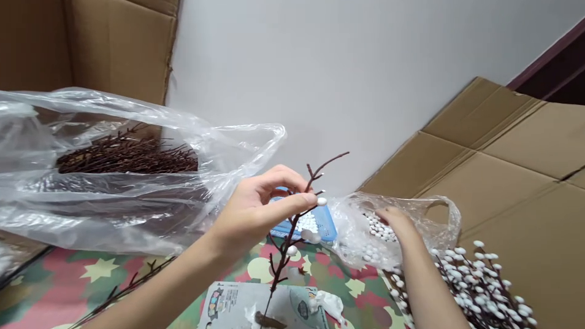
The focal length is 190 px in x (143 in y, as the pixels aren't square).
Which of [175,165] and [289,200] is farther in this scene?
[175,165]

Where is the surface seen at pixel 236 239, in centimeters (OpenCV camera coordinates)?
(-4.2, 7.3, 14.0)

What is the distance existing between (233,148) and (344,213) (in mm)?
387

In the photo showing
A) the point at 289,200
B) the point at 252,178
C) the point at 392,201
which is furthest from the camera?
the point at 392,201

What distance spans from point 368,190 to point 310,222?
23.3 centimetres

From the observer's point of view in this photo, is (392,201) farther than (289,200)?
Yes

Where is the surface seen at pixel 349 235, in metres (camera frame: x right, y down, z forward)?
(0.141, 0.236, 0.495)

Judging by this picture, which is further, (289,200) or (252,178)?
(252,178)

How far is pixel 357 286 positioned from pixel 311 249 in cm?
12.6

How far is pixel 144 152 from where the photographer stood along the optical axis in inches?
17.09

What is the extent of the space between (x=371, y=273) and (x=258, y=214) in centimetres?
48.7

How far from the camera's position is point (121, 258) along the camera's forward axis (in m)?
0.305

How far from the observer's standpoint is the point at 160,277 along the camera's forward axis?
14.9 centimetres

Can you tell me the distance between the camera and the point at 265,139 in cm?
42.3

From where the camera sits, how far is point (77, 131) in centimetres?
33.2

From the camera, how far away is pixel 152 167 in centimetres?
37.8

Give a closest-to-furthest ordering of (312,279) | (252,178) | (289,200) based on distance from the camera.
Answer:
(289,200), (252,178), (312,279)

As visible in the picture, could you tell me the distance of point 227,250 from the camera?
14.5 cm

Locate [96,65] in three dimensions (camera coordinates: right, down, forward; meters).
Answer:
(-0.378, -0.253, 0.343)

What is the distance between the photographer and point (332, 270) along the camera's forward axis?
43.7cm

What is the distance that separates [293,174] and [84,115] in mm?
476

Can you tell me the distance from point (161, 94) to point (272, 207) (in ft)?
1.455

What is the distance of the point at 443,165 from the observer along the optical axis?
0.579 metres
